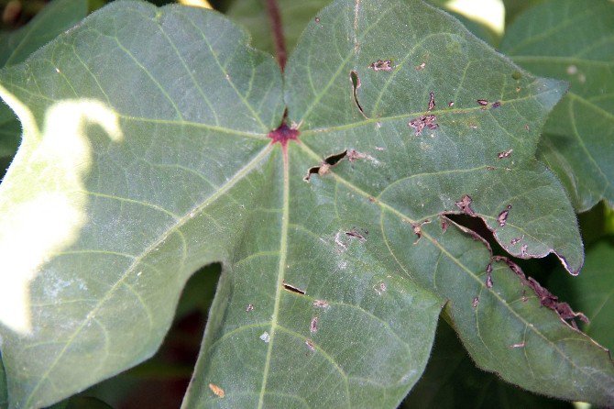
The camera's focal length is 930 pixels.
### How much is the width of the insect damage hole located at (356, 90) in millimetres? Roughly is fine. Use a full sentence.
The breadth of the insect damage hole located at (356, 90) is about 2 mm.

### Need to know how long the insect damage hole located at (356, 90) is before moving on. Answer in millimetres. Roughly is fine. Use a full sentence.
Lengthwise, the insect damage hole located at (356, 90) comes in at around 12 mm.

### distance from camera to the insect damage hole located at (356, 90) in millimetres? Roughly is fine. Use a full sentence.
The insect damage hole located at (356, 90) is at a depth of 215 mm.

